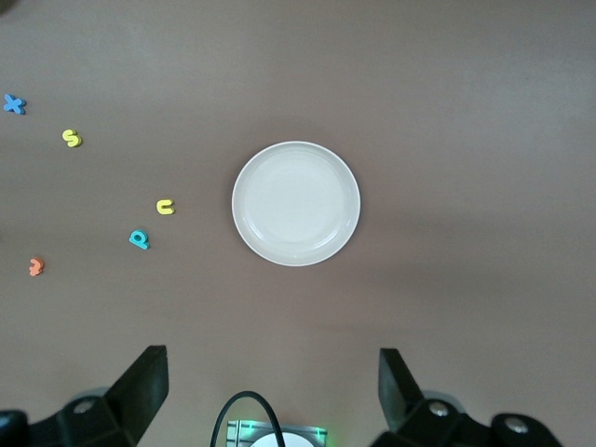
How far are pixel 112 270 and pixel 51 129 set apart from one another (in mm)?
241

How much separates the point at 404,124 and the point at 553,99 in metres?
0.226

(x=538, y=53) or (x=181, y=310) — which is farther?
(x=181, y=310)

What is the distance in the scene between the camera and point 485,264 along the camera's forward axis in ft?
1.989

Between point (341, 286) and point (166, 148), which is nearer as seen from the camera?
point (166, 148)

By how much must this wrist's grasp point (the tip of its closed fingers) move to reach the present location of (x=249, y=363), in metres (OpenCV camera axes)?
(-0.083, 0.195, 0.496)

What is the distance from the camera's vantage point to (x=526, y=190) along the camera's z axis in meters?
0.574

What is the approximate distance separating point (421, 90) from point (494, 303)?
15.01 inches

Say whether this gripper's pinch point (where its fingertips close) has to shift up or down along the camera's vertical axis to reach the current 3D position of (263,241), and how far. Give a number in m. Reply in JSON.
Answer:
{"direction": "up", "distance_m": 0.033}

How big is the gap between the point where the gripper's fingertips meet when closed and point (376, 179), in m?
0.448

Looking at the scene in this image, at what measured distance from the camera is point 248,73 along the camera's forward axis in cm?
52.9

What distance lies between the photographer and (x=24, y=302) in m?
0.630

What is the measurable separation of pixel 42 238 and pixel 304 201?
44.4 cm

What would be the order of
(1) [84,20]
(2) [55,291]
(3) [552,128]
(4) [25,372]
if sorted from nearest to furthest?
1. (1) [84,20]
2. (3) [552,128]
3. (2) [55,291]
4. (4) [25,372]

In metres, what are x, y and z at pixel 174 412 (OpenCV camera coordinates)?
(-0.243, 0.361, 0.690)

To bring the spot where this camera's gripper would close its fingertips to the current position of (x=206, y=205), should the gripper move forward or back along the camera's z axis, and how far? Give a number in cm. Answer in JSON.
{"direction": "forward", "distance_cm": 41.9}

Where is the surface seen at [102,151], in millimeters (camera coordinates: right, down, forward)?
(-309, -115, 559)

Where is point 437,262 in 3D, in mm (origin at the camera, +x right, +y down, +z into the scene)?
(230, 63, 605)

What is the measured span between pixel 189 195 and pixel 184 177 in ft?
0.095

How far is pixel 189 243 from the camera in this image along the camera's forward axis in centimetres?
60.1

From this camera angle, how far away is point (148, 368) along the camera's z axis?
131 mm

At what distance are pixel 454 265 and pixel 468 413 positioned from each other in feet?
0.996

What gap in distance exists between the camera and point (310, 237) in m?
0.593

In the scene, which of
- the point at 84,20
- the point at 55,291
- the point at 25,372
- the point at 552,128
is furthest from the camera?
the point at 25,372

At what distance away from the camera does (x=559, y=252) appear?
1.972ft

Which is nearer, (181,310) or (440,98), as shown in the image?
(440,98)

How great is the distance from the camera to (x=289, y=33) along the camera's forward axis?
1.688 feet
